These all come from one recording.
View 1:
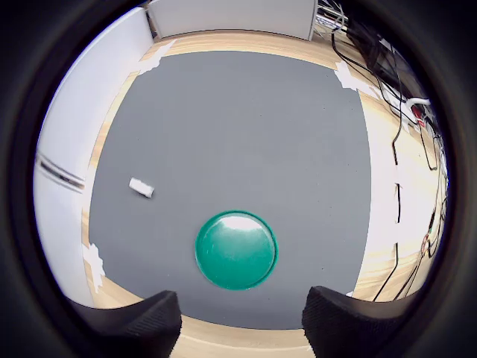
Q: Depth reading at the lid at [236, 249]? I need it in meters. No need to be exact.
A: 0.21 m
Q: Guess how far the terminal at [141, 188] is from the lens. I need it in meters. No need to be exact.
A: 0.21 m
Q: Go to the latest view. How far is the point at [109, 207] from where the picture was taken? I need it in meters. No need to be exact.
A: 0.23 m
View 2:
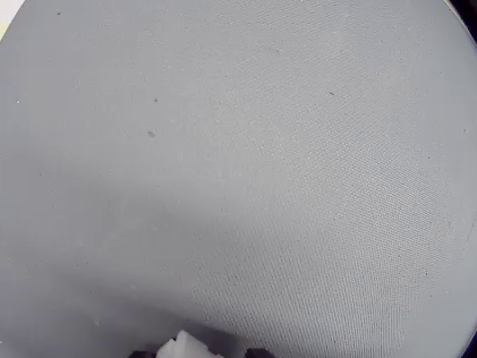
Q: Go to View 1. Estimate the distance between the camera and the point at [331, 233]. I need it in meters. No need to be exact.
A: 0.21 m
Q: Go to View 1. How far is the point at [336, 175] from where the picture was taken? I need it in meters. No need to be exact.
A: 0.22 m
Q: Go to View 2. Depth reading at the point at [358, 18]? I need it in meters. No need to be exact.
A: 0.09 m
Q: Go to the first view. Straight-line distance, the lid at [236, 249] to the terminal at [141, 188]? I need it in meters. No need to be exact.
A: 0.12 m
